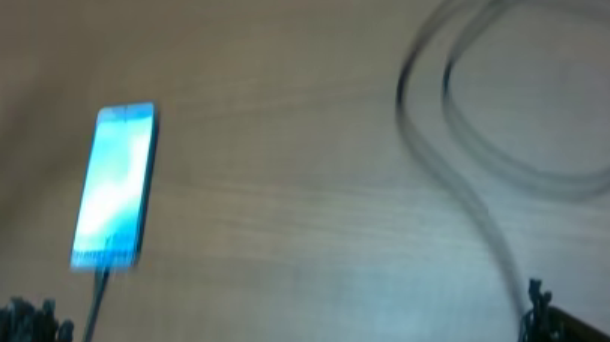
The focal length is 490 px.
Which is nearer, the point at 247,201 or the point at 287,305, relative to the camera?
the point at 287,305

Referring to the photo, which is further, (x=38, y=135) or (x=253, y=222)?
(x=38, y=135)

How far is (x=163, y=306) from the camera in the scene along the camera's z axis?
0.44m

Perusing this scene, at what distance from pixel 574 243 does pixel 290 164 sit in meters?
0.24

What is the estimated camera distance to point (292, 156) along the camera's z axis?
45.9cm

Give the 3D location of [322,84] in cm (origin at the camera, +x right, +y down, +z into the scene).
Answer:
(1.7, -8.5, 47.7)

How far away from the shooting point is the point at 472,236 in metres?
0.40

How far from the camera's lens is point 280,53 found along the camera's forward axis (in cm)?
50.2

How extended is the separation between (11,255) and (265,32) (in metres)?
0.36

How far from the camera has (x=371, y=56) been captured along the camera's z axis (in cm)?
47.3

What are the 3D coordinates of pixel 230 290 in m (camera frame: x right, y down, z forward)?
(-0.066, 0.105, 0.432)

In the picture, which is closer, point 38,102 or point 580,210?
point 580,210

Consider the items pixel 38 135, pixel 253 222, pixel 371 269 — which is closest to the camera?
pixel 371 269

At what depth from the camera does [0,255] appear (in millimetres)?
511

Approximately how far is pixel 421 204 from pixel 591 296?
13.7 cm

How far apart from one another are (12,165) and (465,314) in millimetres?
501

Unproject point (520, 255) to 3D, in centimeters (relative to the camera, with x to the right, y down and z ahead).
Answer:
(16.5, 6.5, 38.2)

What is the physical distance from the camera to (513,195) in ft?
1.30

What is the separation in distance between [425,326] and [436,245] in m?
0.06

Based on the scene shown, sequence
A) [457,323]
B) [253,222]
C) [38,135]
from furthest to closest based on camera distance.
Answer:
1. [38,135]
2. [253,222]
3. [457,323]

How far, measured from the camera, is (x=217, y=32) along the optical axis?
53.4 centimetres

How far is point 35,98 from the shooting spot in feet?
1.89

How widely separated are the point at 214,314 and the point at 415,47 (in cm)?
30.7
